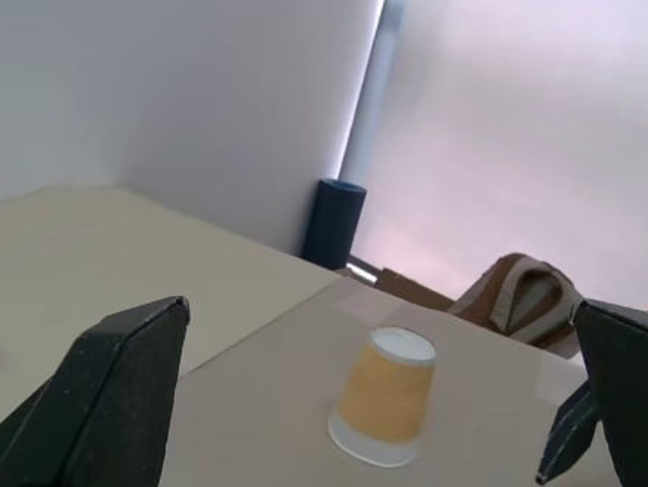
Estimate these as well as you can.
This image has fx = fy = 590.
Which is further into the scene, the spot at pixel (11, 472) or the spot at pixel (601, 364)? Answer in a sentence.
That's the spot at pixel (601, 364).

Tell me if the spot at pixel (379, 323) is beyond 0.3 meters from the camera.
Yes

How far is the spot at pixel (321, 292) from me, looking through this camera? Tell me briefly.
About 0.720 meters from the camera.

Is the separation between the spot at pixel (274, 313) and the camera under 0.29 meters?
No

